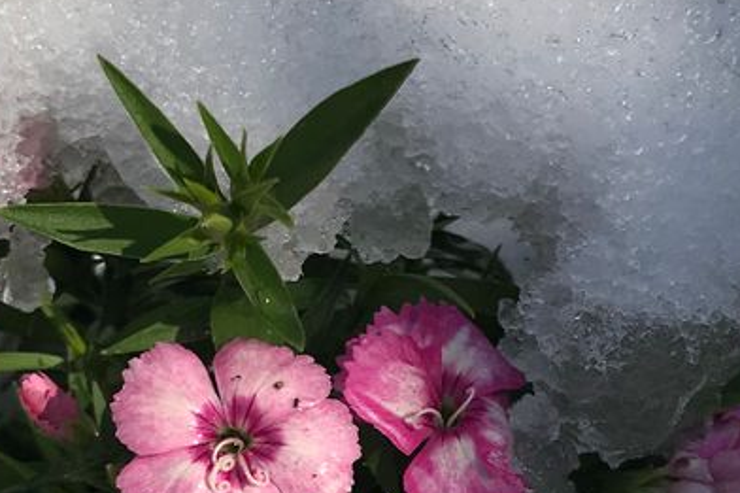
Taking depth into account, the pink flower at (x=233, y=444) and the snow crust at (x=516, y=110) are 6.6 cm apart.
